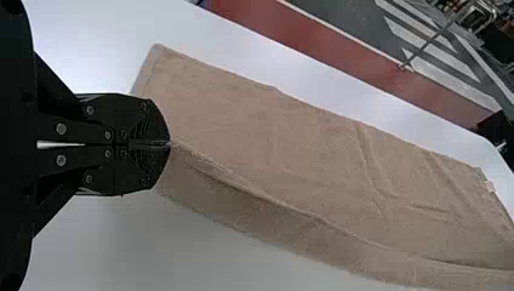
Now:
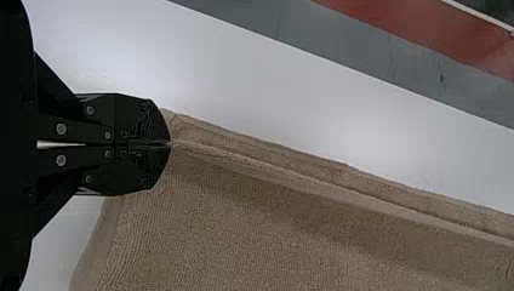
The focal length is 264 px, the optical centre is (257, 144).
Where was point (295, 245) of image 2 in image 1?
[242, 120]
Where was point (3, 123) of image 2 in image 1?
on the gripper
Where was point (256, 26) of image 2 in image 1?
hidden
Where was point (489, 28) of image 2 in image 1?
[383, 60]
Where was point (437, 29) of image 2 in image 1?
[346, 58]
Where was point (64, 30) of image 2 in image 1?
out of view
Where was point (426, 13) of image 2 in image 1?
[337, 45]
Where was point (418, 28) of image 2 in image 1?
[332, 56]
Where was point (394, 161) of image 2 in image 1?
[302, 91]
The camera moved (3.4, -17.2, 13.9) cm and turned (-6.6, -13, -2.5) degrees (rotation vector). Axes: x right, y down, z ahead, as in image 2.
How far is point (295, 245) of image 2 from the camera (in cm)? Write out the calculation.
In image 1: (242, 120)
Lens distortion: small
With the camera's turn undone = (242, 120) rotated by (6.6, 13, 2.5) degrees = (304, 89)
Shift in y = 89 − 245 = -156 px
Pixels from centre = 89 − 144 = -55 px
Depth = (focal length × move down − pixels from centre × move ahead) / shift = (264 × (-17.2) − (-55) × 13.9) / (-156) = (-4540.8 − (-764.5)) / (-156) = -3776.3 / (-156) = 24.2 cm
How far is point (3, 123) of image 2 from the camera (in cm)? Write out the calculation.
In image 1: it moves with the camera, so can't triangulate
Estimated depth ≈ 9.8 cm
